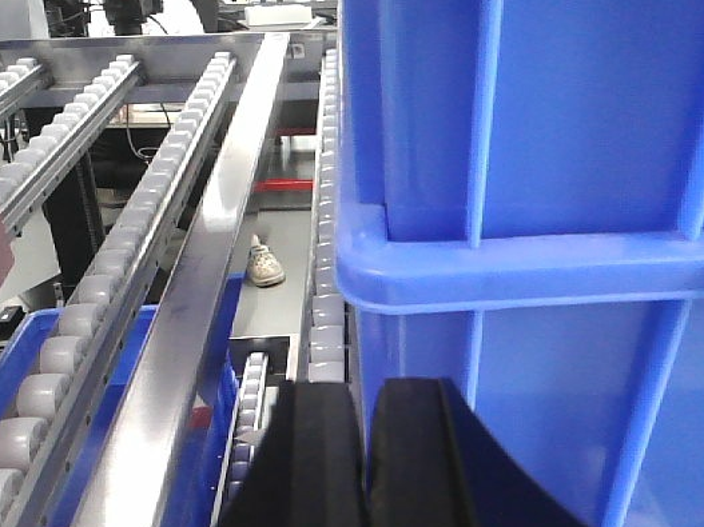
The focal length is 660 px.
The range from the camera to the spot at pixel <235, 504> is 83 mm.
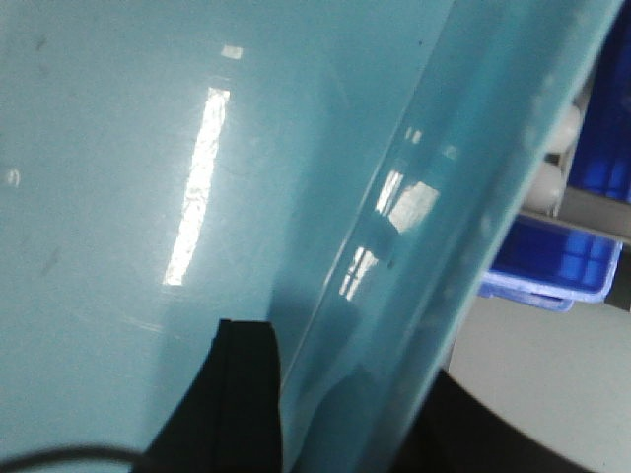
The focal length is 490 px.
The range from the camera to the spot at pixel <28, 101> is 160 mm.
